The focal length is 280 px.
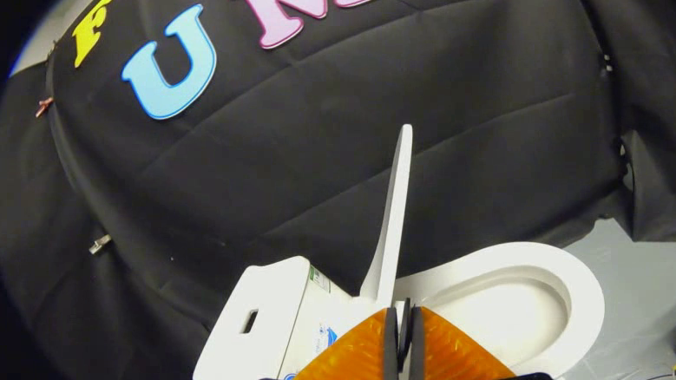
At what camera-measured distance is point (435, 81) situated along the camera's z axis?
24.15 inches

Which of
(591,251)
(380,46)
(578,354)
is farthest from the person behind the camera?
(591,251)

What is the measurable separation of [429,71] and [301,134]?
358 mm

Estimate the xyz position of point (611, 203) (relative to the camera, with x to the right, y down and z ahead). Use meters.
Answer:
(1.058, 0.054, 0.733)

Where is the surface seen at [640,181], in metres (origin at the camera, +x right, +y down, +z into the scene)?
(1.081, -0.048, 0.589)

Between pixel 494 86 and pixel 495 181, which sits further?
pixel 495 181

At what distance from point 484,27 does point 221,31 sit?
0.667 meters

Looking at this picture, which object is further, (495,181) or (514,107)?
(495,181)

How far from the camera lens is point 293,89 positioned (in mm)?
646

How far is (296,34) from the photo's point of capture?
0.585 meters

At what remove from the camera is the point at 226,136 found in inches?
27.46

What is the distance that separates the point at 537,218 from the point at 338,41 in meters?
0.854

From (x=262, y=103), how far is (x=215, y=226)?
1.407 feet

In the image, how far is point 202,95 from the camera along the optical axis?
0.654 meters

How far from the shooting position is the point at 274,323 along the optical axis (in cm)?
40.2

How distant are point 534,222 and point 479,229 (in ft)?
0.691

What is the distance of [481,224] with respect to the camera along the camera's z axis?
77.7cm

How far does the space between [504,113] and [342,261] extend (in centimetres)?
67.8

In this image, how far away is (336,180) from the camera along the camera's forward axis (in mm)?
733

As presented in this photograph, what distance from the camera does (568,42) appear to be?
50.2 cm

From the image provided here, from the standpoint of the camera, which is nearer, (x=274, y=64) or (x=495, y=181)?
(x=274, y=64)

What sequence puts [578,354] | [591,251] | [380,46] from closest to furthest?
[578,354]
[380,46]
[591,251]

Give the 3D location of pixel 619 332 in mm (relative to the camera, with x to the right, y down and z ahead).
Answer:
(737, 467, 383)
